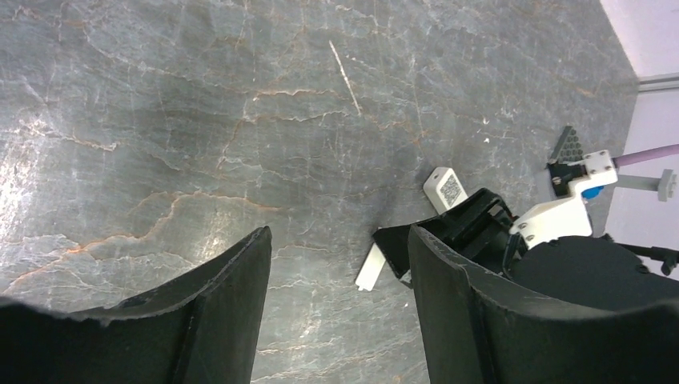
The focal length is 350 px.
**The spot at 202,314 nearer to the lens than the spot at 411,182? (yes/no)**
Yes.

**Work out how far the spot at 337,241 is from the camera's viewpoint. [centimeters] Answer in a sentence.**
The photo places the spot at 337,241 at a depth of 33 cm.

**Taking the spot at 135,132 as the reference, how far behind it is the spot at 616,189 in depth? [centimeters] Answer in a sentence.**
The camera's distance to the spot at 616,189 is greater than its distance to the spot at 135,132 by 54 cm.

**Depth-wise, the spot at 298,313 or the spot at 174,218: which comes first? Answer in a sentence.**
Between the spot at 298,313 and the spot at 174,218, the one more in the foreground is the spot at 174,218.

